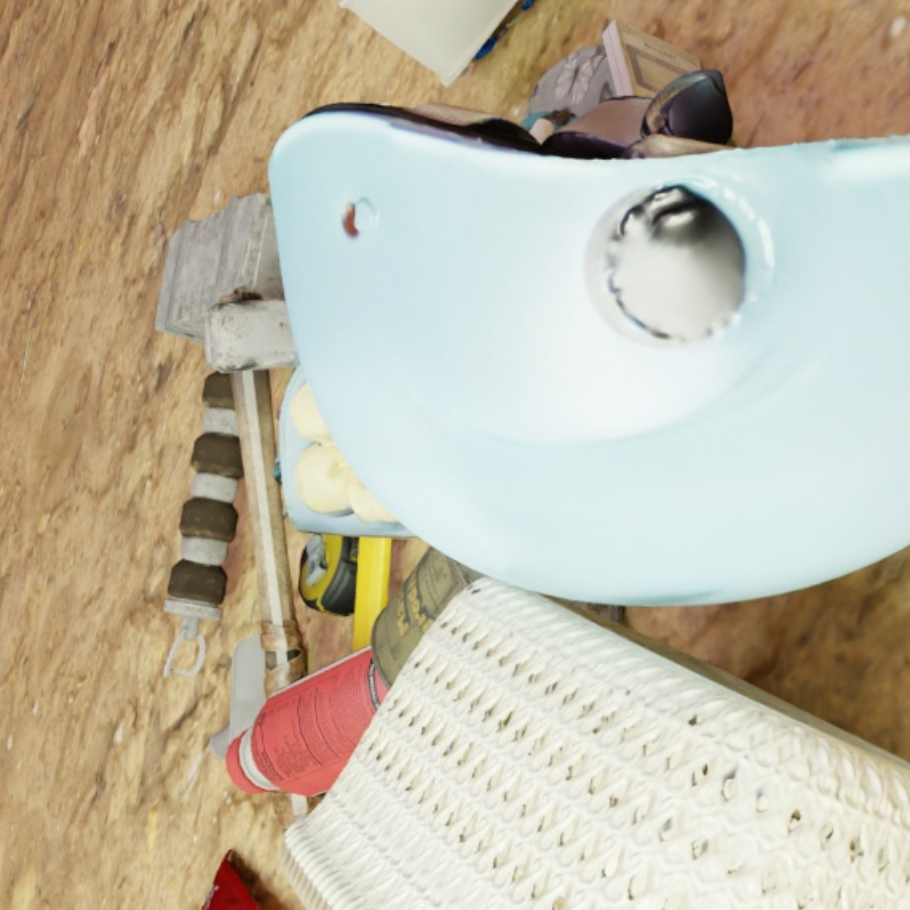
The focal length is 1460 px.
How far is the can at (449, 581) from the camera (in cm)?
65.6
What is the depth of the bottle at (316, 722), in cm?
75.3
